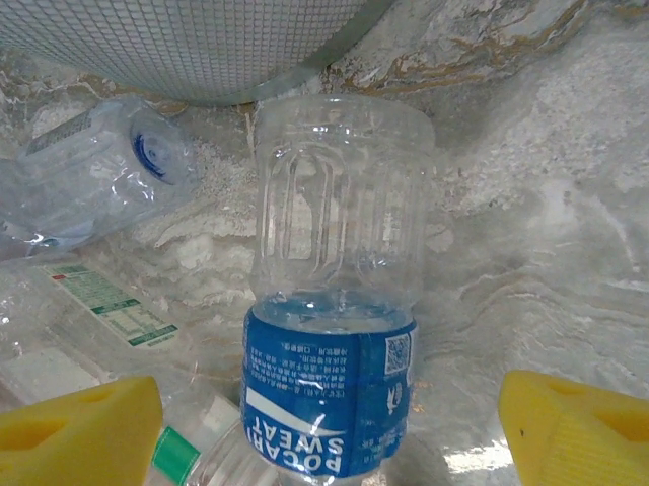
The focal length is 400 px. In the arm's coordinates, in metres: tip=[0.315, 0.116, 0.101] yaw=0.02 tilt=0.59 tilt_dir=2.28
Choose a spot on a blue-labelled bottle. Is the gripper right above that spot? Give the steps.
Blue-labelled bottle: at (335, 334)
Spot straight below the gripper: (365, 360)
Gap right in the picture ≈ -0.008 m
Gap up in the picture ≈ 0.008 m
Picture right, in the arm's axes = (cos(yaw), sin(yaw)) = (cos(0.02), sin(0.02)) = (1.000, 0.020)
Picture up, in the arm's axes = (-sin(yaw), cos(yaw)) = (-0.020, 1.000)
Move = gap right * picture right + gap up * picture up = -0.008 * (1.000, 0.020) + 0.008 * (-0.020, 1.000) = (-0.008, 0.008) m
Target = tip + move = (0.315, 0.116) + (-0.008, 0.008) = (0.307, 0.124) m
Distance to move = sqrt((-0.008)^2 + 0.008^2) = 0.011 m
Lined up (within 0.02 m)? 0.011 < 0.02, so yes
